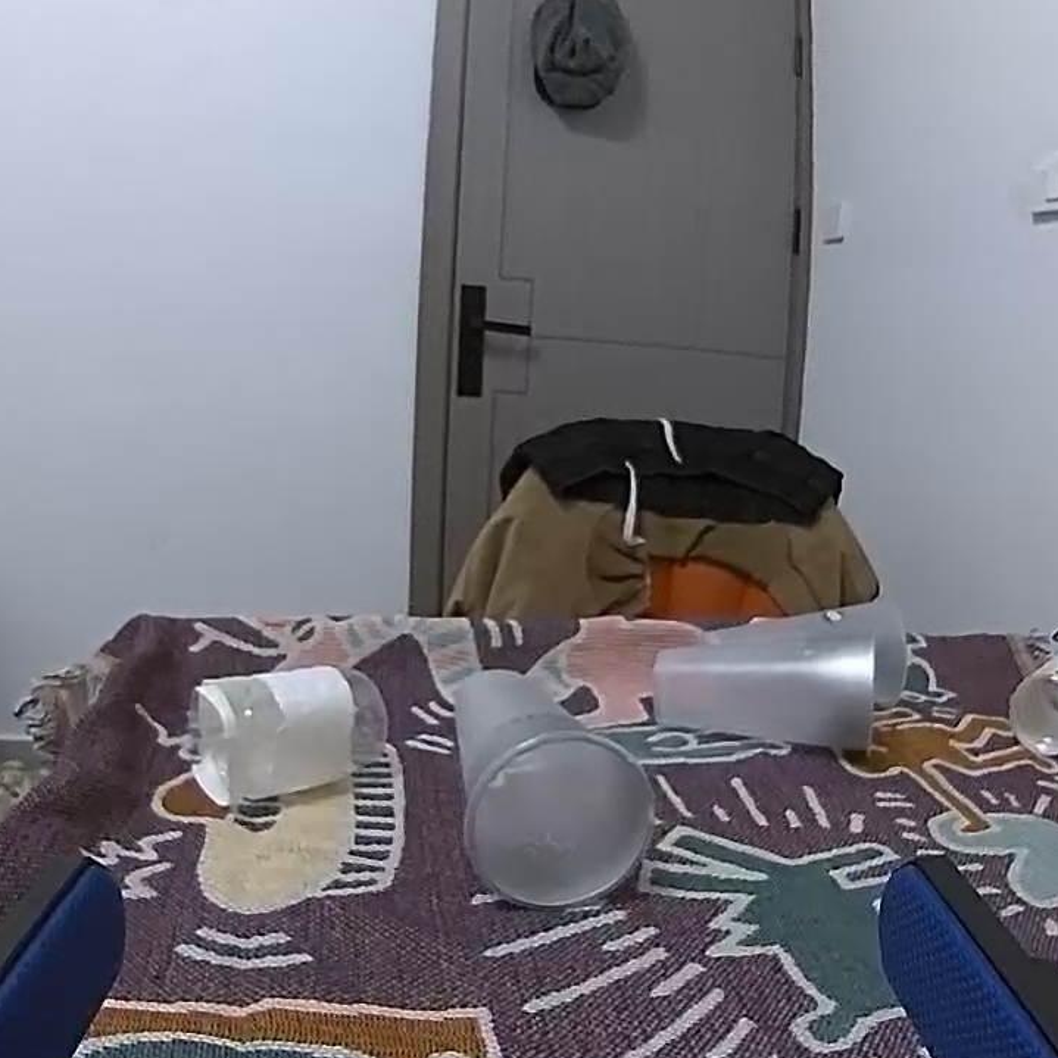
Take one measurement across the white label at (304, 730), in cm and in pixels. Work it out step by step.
Real size ~ 6.8 cm
Endpoints: (301, 789), (309, 669)
Size in the image = sqrt((309 - 301)**2 + (789 - 669)**2) = 120 px
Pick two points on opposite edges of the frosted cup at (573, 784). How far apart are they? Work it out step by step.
Real size ~ 8.4 cm
Endpoints: (463, 795), (647, 777)
Size in the image = sqrt((647 - 463)**2 + (795 - 777)**2) = 185 px
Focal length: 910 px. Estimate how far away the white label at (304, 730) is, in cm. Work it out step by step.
Depth = focal length * real size / size in the image = 910 * 6.8 / 120 = 51.6 cm
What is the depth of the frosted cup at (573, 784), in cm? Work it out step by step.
Depth = focal length * real size / size in the image = 910 * 8.4 / 185 = 41.3 cm
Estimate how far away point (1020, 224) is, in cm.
121.6
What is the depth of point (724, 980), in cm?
35.4
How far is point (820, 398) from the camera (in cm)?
194.0
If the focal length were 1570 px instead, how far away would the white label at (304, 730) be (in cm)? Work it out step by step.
Depth = focal length * real size / size in the image = 1570 * 6.8 / 120 = 89.0 cm
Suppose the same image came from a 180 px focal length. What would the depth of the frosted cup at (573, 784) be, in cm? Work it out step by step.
Depth = focal length * real size / size in the image = 180 * 8.4 / 185 = 8.2 cm
